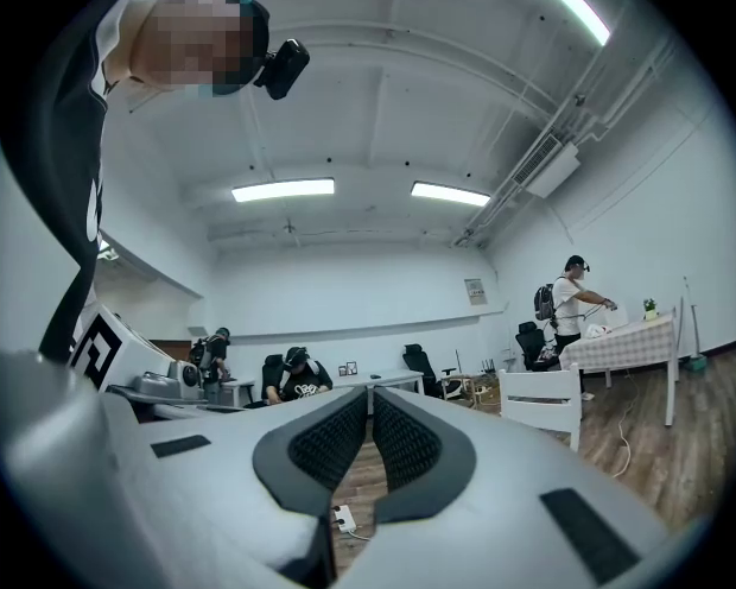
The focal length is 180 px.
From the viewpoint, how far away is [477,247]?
373.8 centimetres

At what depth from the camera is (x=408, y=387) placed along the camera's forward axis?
2.62m

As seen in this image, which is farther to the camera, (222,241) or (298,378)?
(222,241)

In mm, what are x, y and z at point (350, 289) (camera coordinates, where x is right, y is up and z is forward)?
(-292, 89, 3014)

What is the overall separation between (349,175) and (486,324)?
3636 mm

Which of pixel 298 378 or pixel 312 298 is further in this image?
pixel 312 298

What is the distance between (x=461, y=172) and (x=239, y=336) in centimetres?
443.0

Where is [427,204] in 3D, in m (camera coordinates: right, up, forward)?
(1.061, 1.602, 2.900)

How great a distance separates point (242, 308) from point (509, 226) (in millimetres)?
5250

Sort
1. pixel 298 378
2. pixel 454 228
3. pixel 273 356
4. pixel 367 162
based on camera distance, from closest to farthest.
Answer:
pixel 298 378 < pixel 367 162 < pixel 273 356 < pixel 454 228

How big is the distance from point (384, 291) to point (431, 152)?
2.28m

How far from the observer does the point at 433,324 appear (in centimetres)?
311.7

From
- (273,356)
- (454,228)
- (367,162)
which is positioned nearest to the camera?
(367,162)

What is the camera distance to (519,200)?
251.3 cm

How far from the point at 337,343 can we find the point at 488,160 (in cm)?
379.5

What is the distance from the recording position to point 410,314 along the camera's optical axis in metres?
3.00

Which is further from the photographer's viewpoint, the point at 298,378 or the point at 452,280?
the point at 452,280

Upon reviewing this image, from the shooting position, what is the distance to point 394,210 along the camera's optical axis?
296.2 centimetres

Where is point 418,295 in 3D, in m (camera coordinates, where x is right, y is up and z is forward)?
(0.907, -0.011, 3.142)

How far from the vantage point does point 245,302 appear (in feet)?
8.86

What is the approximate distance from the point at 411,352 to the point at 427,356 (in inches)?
16.02

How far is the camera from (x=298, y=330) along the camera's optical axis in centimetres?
268.5

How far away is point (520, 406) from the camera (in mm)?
536
